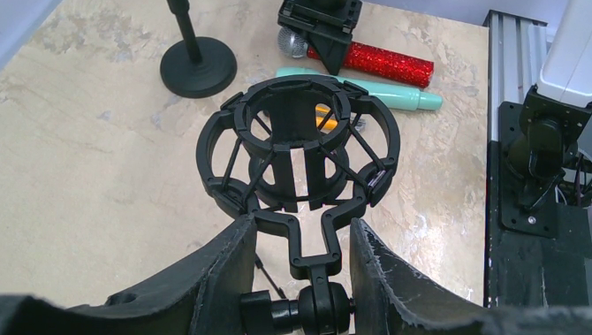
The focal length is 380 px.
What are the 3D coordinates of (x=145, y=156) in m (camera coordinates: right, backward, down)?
(-0.194, -0.506, -0.015)

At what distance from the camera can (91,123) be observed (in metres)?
0.53

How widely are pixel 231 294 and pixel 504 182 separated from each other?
1.541ft

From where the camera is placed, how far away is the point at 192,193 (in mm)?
480

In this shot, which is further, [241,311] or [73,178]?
[73,178]

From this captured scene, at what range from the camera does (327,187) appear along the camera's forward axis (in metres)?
0.16

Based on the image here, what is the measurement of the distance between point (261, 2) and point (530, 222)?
0.53 metres

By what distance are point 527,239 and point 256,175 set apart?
41.6cm

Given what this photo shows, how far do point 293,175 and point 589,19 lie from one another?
1.032 ft

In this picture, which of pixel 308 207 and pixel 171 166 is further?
pixel 171 166

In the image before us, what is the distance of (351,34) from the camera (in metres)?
0.50

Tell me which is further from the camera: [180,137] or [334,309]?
[180,137]

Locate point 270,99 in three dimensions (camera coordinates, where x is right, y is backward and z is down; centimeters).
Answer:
(-1.2, -18.6, -3.3)

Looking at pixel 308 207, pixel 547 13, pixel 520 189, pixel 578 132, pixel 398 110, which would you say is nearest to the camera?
pixel 308 207

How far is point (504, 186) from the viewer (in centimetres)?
46.7

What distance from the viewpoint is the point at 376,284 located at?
8.2cm

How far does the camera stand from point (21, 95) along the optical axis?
55.3 cm

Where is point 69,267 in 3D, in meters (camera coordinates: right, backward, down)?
(-0.251, -0.439, 0.111)

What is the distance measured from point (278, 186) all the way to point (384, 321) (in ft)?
0.34

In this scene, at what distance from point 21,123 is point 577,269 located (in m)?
0.73

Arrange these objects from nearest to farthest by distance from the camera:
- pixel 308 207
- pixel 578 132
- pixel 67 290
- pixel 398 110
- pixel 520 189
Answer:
pixel 308 207
pixel 578 132
pixel 67 290
pixel 520 189
pixel 398 110

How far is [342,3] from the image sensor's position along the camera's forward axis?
47.9 cm

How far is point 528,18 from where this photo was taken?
0.62m
